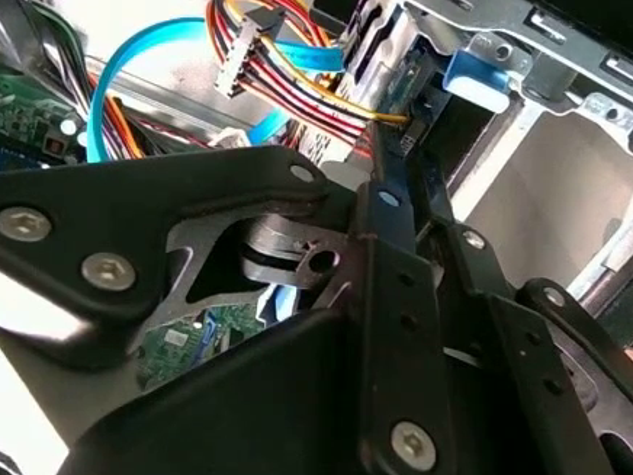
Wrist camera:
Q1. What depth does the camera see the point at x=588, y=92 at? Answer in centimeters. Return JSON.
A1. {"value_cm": 14.2}

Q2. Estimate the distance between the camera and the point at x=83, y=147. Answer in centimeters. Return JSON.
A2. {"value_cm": 30.0}

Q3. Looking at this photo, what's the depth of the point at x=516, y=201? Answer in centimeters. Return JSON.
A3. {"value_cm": 25.4}

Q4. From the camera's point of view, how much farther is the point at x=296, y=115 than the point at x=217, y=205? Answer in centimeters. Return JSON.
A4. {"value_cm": 5.7}

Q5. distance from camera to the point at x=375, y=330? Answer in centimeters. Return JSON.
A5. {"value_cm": 7.9}

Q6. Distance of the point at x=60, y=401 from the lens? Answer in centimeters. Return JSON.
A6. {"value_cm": 6.9}

